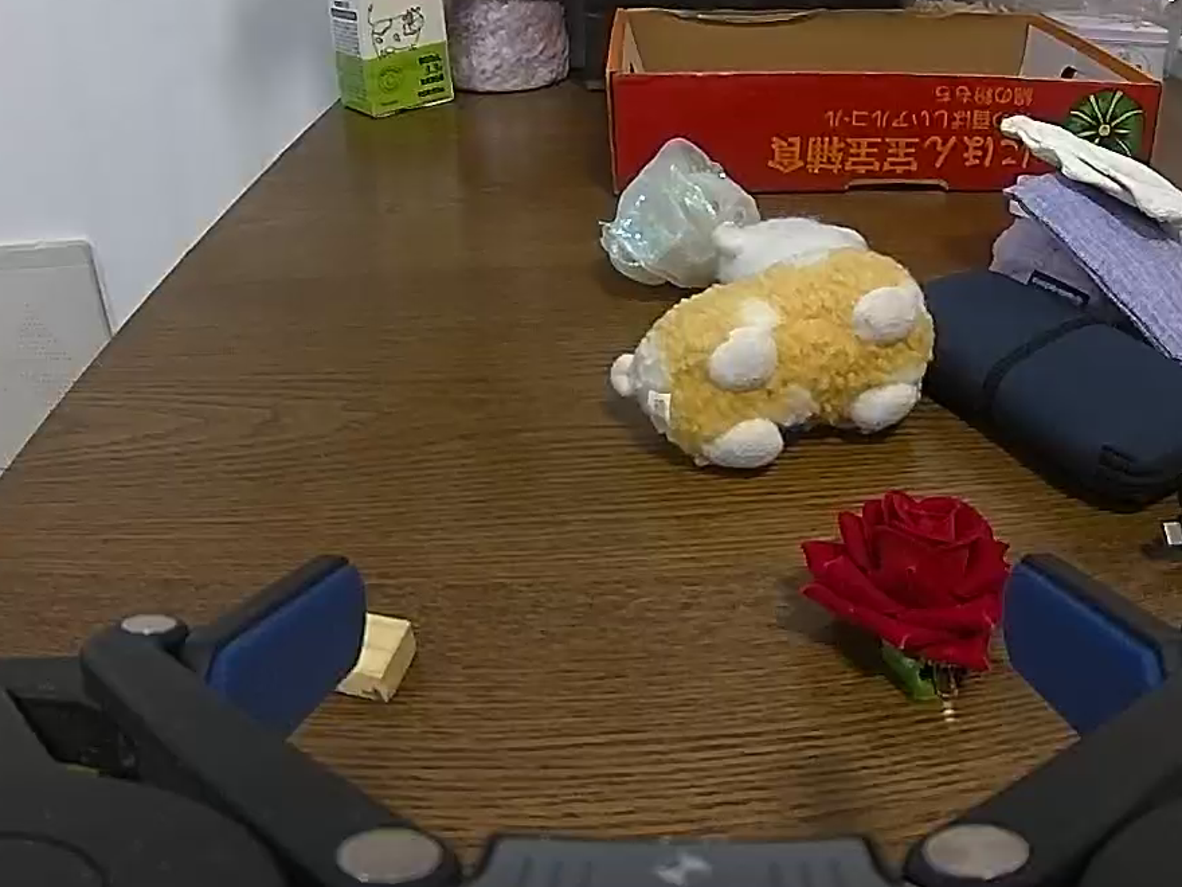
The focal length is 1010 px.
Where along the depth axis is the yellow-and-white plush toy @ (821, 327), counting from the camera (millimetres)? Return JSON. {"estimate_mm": 325}
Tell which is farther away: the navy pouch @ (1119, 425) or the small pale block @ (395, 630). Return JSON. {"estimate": "navy pouch"}
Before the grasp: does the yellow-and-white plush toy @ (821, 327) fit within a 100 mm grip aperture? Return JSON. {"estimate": true}
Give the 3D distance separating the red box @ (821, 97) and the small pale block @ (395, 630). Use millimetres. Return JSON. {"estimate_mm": 386}
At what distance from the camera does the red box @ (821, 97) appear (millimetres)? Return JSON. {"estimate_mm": 540}
